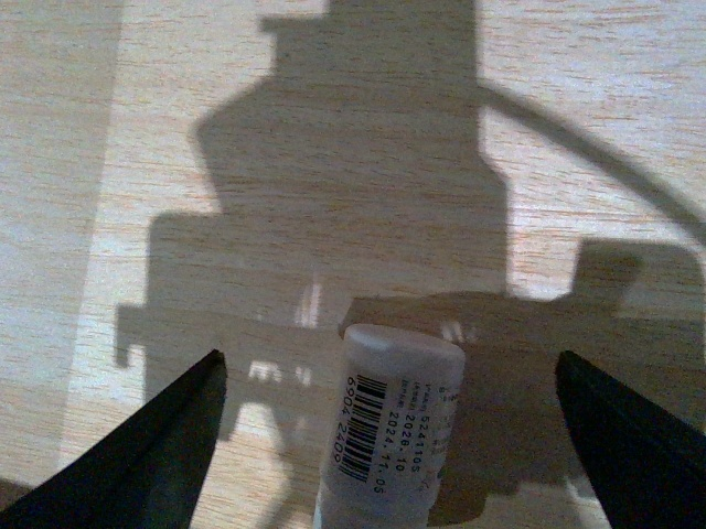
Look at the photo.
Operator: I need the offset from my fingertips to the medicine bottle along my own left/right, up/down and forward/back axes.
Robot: 0.0 centimeters right, 0.5 centimeters down, 1.3 centimeters back
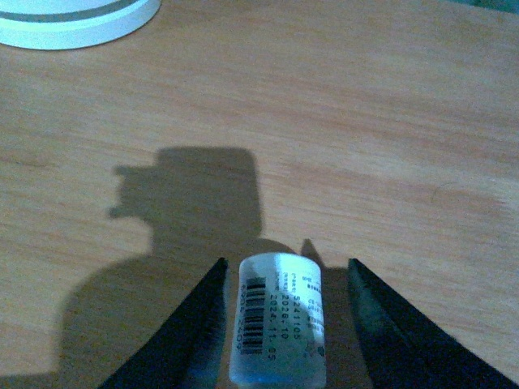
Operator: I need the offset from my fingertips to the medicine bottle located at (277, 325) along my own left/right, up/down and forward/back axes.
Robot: 0.3 centimeters left, 0.6 centimeters down, 1.5 centimeters back
